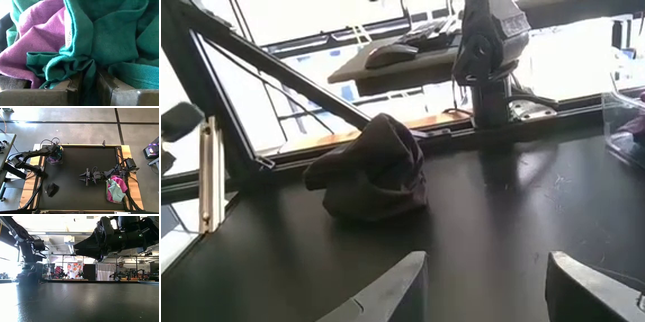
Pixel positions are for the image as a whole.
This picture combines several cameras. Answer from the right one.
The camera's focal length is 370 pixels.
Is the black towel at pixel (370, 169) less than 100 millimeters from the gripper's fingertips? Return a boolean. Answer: False
